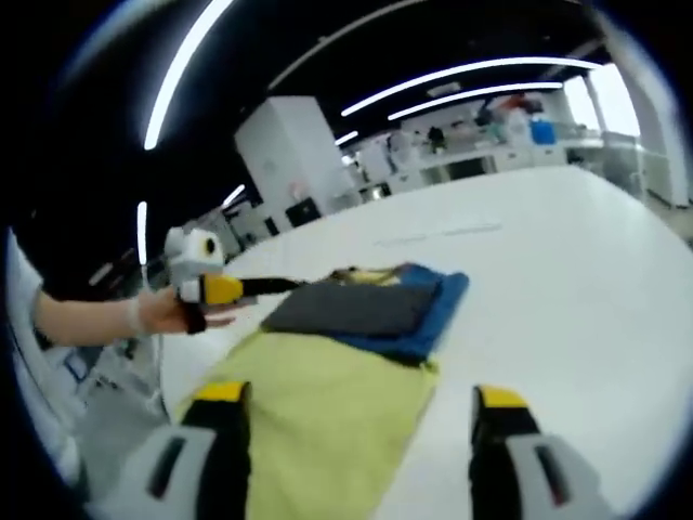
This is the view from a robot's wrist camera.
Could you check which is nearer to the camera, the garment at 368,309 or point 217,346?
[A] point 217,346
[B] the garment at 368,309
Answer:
[B]
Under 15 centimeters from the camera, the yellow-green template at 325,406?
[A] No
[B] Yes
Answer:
[A]
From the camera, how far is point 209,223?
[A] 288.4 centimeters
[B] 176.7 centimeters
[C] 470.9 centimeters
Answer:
[C]
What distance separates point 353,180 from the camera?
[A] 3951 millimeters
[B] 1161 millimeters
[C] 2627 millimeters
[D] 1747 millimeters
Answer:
[C]
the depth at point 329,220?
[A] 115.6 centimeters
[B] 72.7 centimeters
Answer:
[A]
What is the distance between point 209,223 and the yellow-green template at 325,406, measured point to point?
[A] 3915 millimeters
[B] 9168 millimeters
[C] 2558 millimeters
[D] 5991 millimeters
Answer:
[D]
